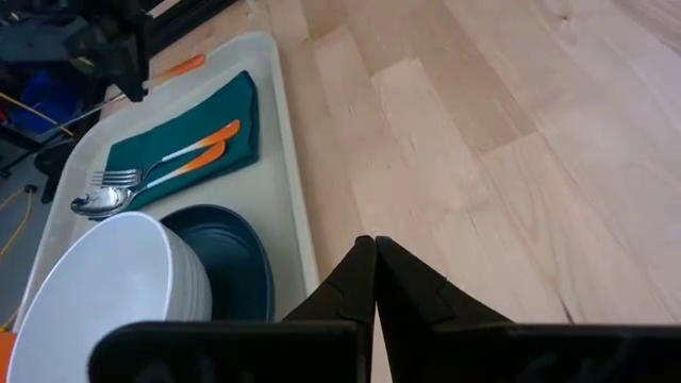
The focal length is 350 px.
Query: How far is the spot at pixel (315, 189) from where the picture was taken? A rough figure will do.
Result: 30cm, roughly.
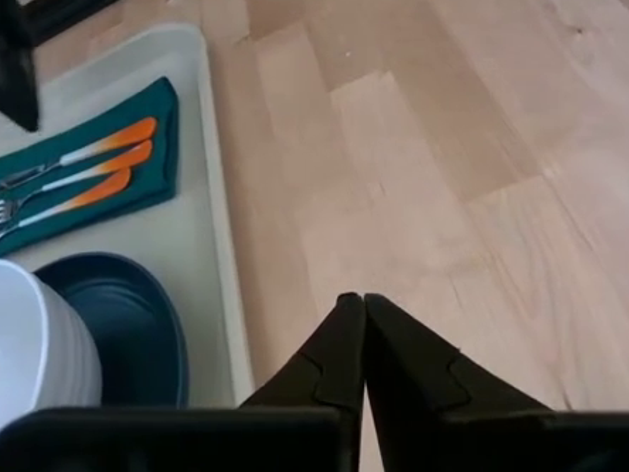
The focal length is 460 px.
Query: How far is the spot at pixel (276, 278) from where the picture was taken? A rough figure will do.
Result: 28cm, roughly.
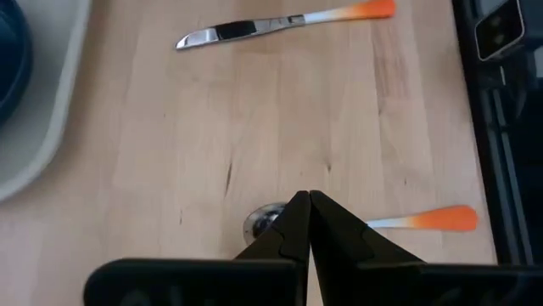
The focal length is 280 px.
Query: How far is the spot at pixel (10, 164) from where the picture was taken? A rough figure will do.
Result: 22cm, roughly.
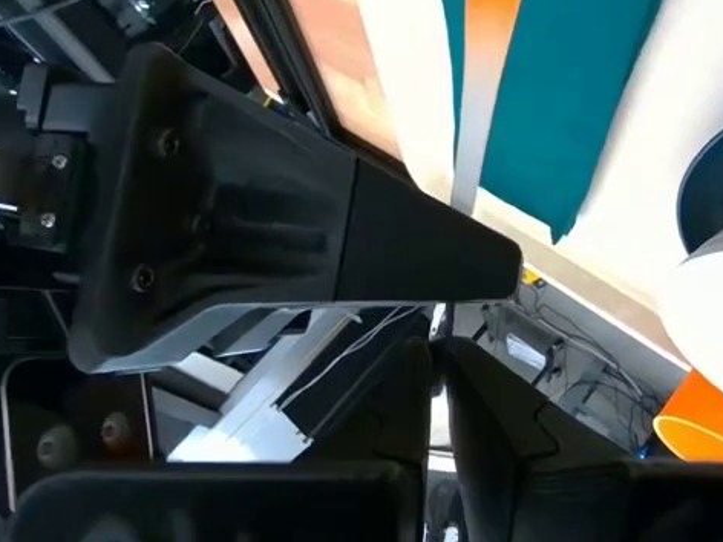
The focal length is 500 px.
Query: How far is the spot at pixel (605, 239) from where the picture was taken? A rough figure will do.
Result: 38cm, roughly.
